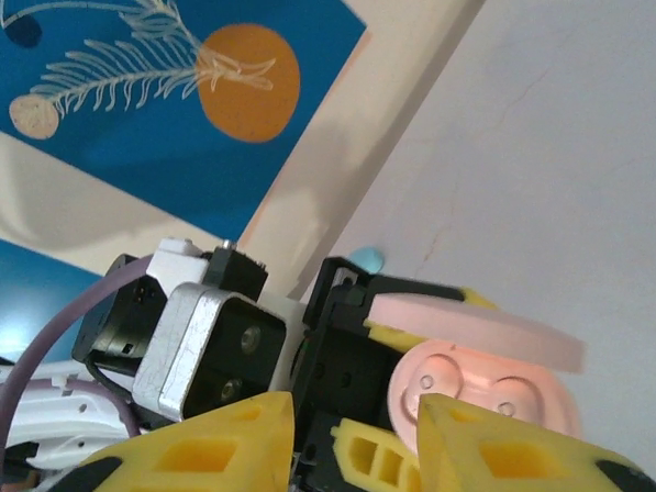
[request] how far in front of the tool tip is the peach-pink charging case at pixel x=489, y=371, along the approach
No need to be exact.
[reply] 3 cm
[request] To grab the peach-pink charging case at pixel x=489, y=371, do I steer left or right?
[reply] right
